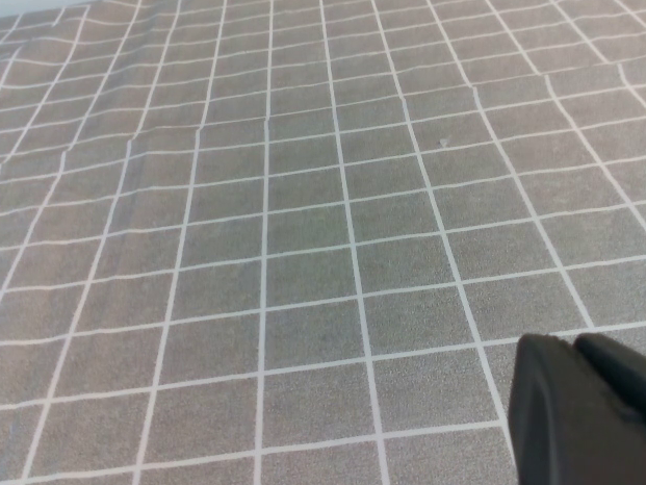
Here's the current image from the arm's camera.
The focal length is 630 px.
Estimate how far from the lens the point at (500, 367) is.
Around 27.2 centimeters.

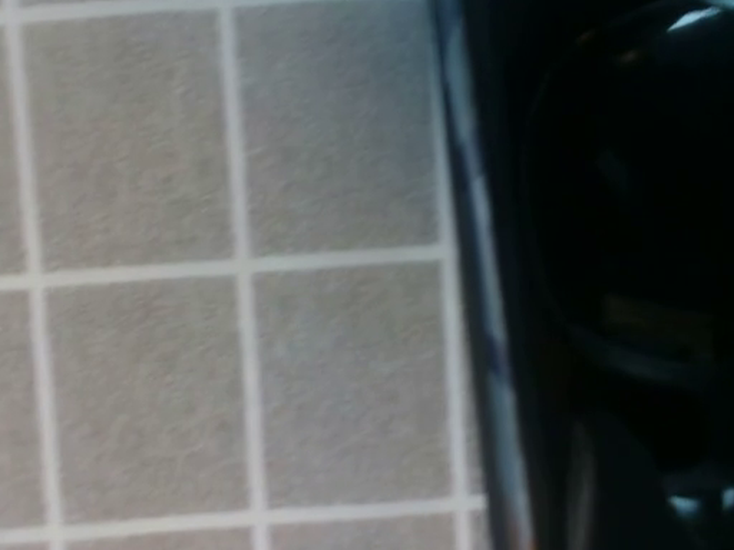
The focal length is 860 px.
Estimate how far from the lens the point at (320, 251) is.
Around 16.8 centimeters.

